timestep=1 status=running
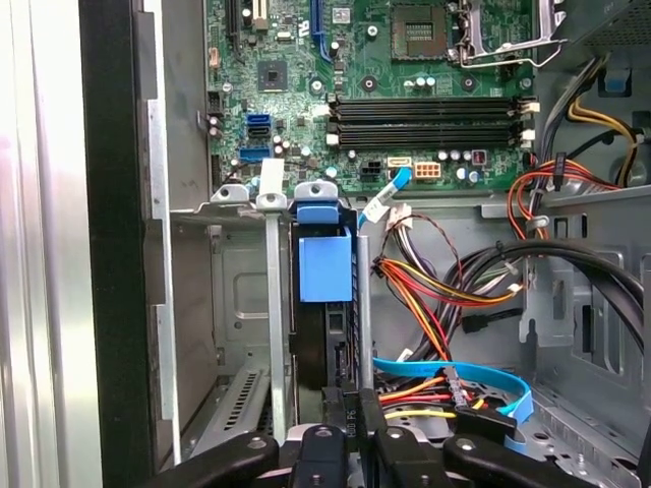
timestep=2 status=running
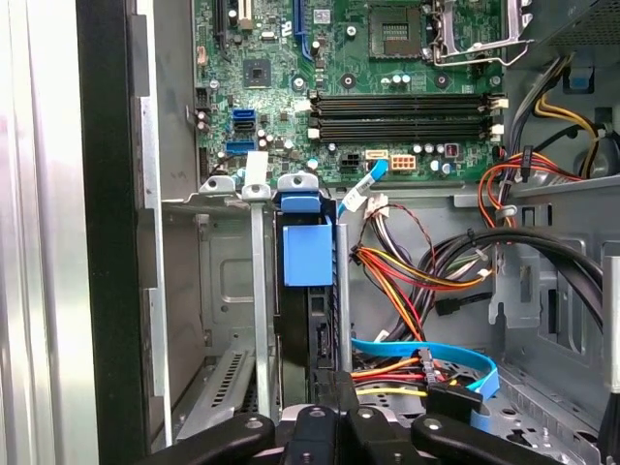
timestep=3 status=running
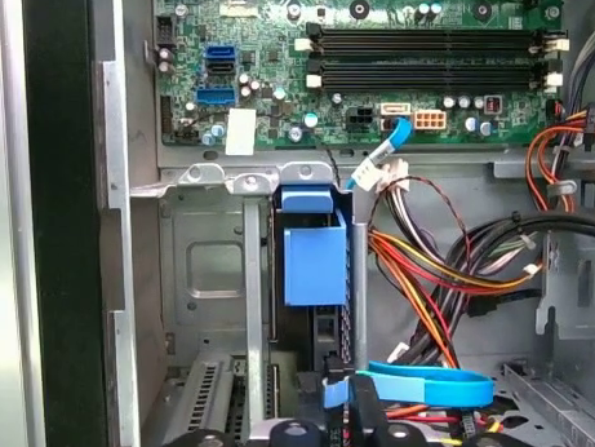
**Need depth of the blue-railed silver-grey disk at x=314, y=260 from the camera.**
The blue-railed silver-grey disk at x=314, y=260 sits about 17 centimetres away.

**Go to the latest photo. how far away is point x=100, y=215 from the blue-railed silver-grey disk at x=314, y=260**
I'd say 7 centimetres.

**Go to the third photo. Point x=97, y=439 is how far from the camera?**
Maybe 16 centimetres.

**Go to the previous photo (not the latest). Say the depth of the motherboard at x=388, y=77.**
Estimated at 30 centimetres.

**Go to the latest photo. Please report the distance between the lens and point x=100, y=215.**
Somewhere near 15 centimetres.

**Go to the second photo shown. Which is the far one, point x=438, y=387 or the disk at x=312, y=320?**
I think the disk at x=312, y=320.

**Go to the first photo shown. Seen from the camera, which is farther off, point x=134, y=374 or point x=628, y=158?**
Point x=628, y=158 is deeper.

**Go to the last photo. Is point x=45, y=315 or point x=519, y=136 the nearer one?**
point x=45, y=315

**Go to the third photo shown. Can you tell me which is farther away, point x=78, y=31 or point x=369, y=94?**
Point x=369, y=94 is further away.

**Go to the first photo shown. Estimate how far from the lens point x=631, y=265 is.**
Close to 21 centimetres.

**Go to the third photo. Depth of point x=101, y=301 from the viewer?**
Its depth is about 15 centimetres.

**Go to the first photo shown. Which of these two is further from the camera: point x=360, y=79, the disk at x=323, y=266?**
I'd go with point x=360, y=79.

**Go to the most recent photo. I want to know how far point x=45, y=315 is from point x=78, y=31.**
Estimated: 8 centimetres.

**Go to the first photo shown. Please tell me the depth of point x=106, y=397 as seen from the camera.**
About 15 centimetres from the camera.

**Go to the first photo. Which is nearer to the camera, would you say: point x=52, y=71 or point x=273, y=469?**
Should be point x=273, y=469.

